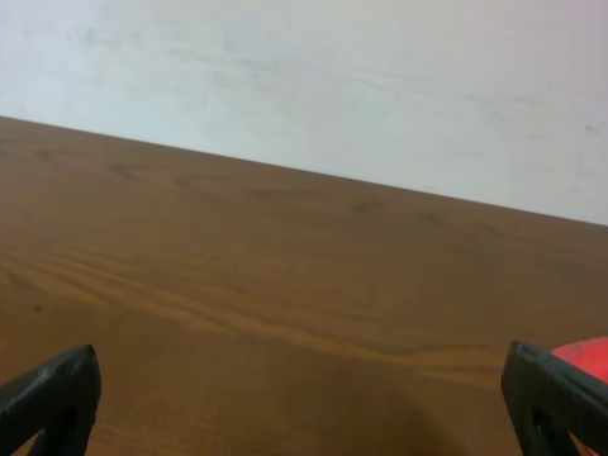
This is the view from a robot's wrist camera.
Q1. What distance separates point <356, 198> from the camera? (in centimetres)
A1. Close to 56.0 centimetres.

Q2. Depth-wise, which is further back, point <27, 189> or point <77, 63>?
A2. Point <77, 63> sits farther back.

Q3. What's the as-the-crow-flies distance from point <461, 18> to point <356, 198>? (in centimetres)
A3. Straight line: 24.8 centimetres.

